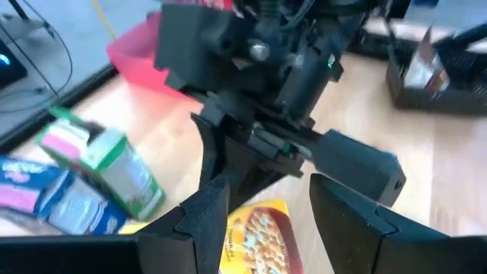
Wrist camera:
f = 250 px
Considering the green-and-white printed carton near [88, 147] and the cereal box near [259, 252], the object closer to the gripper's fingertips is the cereal box.
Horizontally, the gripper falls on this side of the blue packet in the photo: right
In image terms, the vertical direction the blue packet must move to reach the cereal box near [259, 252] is down.
